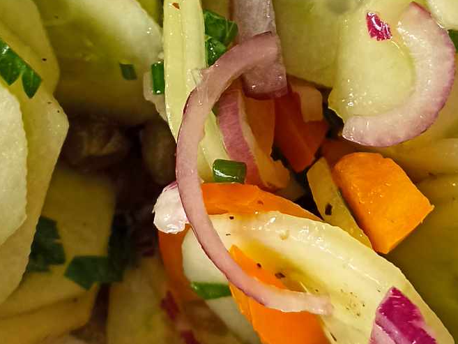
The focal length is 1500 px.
The estimated depth of the red onion slice at [192, 173] from the camera is 17.7 cm.
The spot at pixel [136, 326] and the red onion slice at [192, 173] are 3.5 cm apart.
The estimated depth of the spot at pixel [375, 2] from the camera is 19.0 cm.
The spot at pixel [136, 326] lies at roughly 20.2 cm from the camera.
Looking through the camera, the spot at pixel [298, 88] is about 19.7 cm away.
The spot at pixel [132, 253] has a depth from the camera of 20.7 cm.
The spot at pixel [375, 2] and the spot at pixel [132, 253] sit about 5.0 cm from each other.
